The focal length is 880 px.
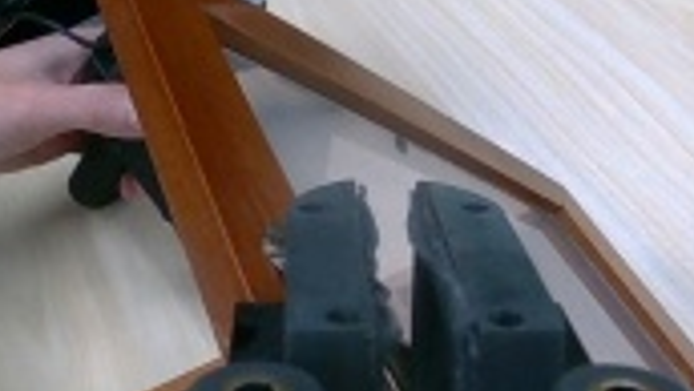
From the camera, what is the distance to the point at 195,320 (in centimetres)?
39.0

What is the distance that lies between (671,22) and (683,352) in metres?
0.194

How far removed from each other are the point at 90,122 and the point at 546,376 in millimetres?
291

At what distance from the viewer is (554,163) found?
1.314 ft

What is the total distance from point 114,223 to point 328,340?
1.232ft

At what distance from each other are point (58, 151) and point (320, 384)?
13.13 inches

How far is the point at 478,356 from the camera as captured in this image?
3.16 inches

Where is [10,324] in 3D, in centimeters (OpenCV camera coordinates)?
(-16.1, 6.2, 41.1)

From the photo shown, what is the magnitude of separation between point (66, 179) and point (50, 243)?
1.66 inches

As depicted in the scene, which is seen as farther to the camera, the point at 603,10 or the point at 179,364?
the point at 603,10

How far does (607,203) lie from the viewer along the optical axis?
38.0cm

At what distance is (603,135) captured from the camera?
40.5cm

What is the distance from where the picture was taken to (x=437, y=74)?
0.456 metres

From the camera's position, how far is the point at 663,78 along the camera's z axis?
0.419 meters

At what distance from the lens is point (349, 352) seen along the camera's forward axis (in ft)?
0.268

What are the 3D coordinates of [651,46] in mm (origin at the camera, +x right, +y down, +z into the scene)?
(148, -73, 434)

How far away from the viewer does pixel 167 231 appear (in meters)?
0.427

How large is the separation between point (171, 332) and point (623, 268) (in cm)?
19.3

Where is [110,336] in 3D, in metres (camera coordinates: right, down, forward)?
(-0.107, 0.064, 0.393)
